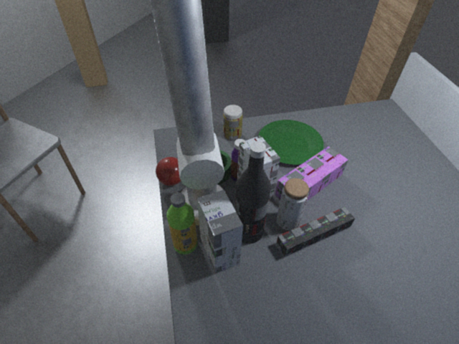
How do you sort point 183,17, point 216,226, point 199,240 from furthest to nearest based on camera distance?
1. point 199,240
2. point 216,226
3. point 183,17

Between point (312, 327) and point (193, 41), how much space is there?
60.7 cm

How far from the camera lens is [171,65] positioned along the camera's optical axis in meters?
0.536

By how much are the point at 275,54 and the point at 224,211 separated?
297.4 cm

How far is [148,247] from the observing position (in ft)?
6.011

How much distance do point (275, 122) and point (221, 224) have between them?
0.555m

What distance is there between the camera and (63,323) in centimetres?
155.7

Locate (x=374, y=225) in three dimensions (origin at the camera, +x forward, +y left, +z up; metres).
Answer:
(0.858, -0.382, -0.141)

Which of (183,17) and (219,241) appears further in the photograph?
(219,241)

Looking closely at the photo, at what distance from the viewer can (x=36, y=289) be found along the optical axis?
1663 mm

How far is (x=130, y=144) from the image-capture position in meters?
2.391

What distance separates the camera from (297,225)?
0.831m

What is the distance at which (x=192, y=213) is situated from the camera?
0.712m

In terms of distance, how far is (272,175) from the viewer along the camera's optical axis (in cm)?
82.1

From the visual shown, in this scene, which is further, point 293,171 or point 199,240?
point 293,171

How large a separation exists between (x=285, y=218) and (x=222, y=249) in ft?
0.648

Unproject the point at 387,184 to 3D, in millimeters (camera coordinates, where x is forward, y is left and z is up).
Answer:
(953, -464, -37)
